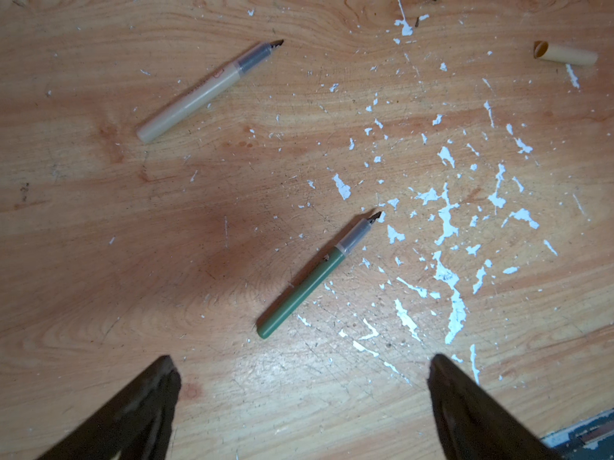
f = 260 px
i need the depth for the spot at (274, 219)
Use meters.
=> roughly 0.191 meters
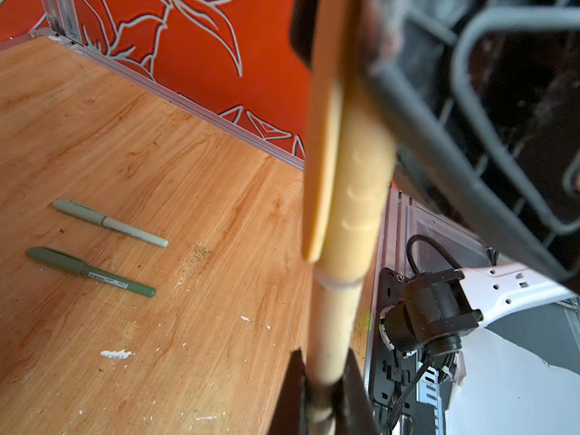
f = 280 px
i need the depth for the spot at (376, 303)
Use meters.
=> roughly 0.456 meters
